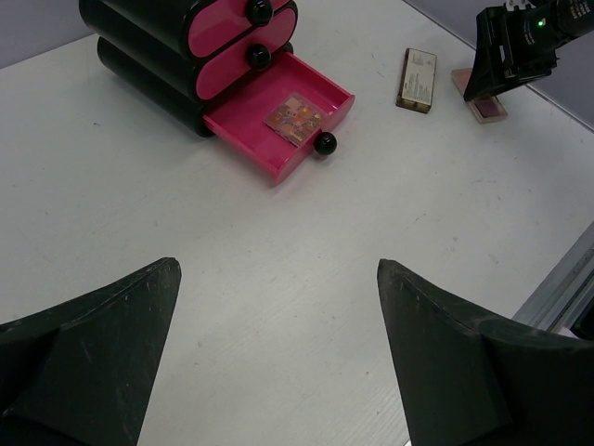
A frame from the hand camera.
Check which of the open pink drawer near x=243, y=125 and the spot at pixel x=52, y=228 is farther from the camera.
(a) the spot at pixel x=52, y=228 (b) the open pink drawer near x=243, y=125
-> (b) the open pink drawer near x=243, y=125
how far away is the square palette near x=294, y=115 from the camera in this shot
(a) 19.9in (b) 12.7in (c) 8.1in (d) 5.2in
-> (a) 19.9in
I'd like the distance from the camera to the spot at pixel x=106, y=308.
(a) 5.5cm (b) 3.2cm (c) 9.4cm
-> (c) 9.4cm
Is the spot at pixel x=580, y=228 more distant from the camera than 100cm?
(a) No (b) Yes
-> (a) No
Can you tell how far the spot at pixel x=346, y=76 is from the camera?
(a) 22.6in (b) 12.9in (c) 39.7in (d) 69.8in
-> (a) 22.6in
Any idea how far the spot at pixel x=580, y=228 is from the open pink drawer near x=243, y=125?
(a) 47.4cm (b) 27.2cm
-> (a) 47.4cm
